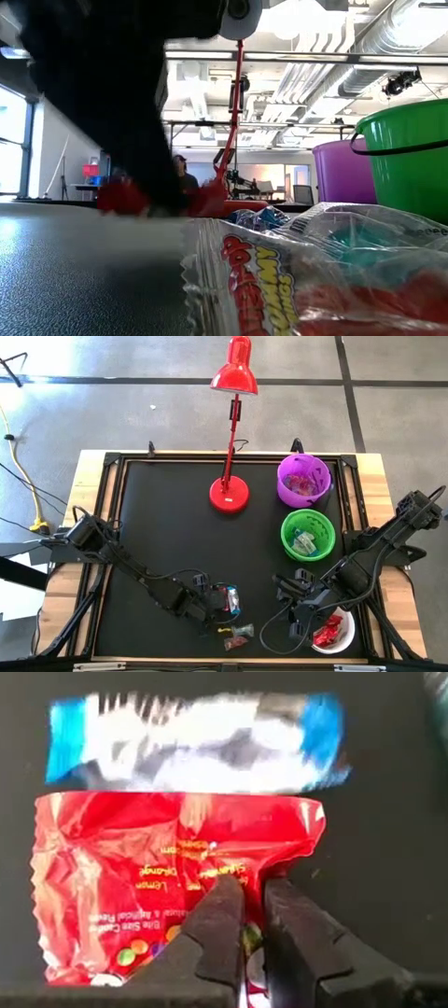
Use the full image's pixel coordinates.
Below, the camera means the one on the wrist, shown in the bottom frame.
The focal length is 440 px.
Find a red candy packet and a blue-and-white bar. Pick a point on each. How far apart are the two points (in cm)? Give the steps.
Red candy packet: pixel (160, 881), depth ≈ 10.6 cm
Blue-and-white bar: pixel (195, 741), depth ≈ 12.4 cm
Difference in the image plane ≈ 3.8 cm
Depth difference = 12.4 − 10.6 = 1.8 cm
Straight-line distance = √(difference in the image plane² + depth difference²) = √(3.8² + 1.8²) = 4.2 cm
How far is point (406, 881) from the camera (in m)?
0.14
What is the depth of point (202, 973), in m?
0.06
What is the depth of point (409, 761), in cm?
14.6
